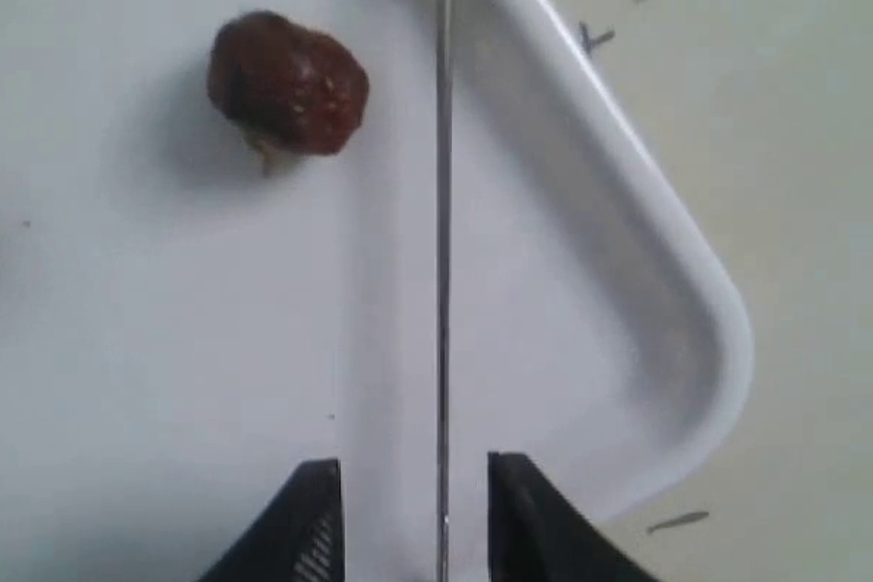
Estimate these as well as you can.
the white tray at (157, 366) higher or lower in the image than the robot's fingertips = higher
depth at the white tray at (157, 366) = 5.9 inches
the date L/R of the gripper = left
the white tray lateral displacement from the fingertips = left by 2.1 inches
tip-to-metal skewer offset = right by 0.3 inches, then up by 1.0 inches, then forward by 1.4 inches
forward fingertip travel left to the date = 0.7 inches
